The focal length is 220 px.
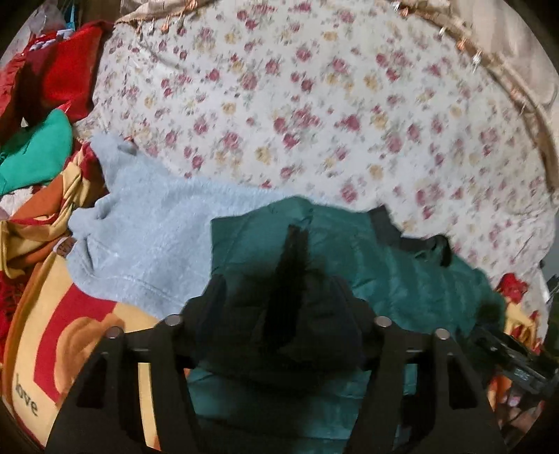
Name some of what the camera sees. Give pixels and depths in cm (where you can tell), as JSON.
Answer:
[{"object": "pale blue fleece", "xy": [146, 238], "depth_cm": 22.5}, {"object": "floral sheet", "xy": [296, 97], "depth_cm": 28.9}, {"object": "teal padded jacket", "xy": [401, 279], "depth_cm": 19.5}, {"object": "printed blanket", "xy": [52, 335]}]

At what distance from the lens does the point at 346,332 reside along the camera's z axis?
0.079 metres

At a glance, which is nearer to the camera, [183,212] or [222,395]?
[222,395]

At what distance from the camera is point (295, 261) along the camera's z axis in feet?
0.669

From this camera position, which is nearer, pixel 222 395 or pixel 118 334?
pixel 118 334

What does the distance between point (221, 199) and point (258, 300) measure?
15.7 centimetres

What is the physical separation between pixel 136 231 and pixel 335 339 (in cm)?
26.5

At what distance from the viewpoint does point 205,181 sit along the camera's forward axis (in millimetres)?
281

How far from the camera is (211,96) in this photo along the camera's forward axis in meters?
0.311

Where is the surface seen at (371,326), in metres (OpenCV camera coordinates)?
(0.038, 0.039, 0.074)

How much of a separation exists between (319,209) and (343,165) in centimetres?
9.7

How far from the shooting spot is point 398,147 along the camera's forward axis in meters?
0.288

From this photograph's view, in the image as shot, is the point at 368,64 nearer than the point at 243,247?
No

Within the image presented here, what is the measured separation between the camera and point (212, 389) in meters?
0.133

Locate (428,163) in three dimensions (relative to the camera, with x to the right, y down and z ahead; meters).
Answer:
(0.258, -0.110, 0.287)

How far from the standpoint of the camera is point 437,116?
25.8 centimetres

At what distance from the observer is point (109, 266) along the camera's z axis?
20.1cm

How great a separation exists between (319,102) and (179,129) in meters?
0.234
